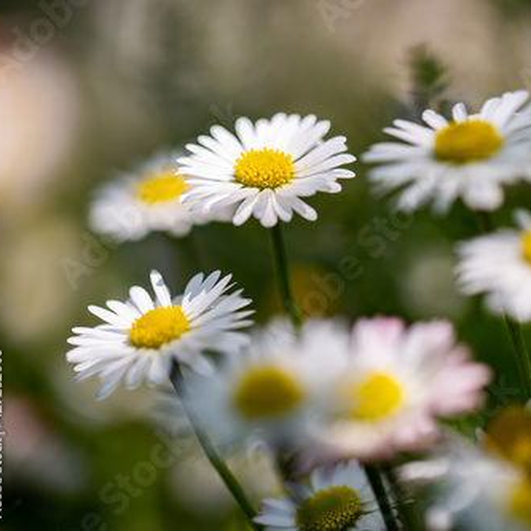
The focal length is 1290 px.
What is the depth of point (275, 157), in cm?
17.4
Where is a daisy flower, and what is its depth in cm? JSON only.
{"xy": [471, 153], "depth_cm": 15.5}
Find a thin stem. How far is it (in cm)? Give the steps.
Pixel: (283, 275)
Edges: (275, 225), (294, 326)
Size in the image = √((294 − 275)² + (326 − 225)²) = 103 px
Real size ≈ 1.3 cm
Distance = focal length × real size ÷ size in the image = 1290 × 1.3 ÷ 103 = 16.3 cm
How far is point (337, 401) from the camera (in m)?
0.126
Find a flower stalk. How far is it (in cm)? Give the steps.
Pixel: (214, 453)
Edges: (173, 365), (257, 530)
Size in the image = √((257 − 173)² + (530 − 365)²) = 185 px
Real size ≈ 2.1 cm
Distance = focal length × real size ÷ size in the image = 1290 × 2.1 ÷ 185 = 14.6 cm
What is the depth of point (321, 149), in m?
0.173
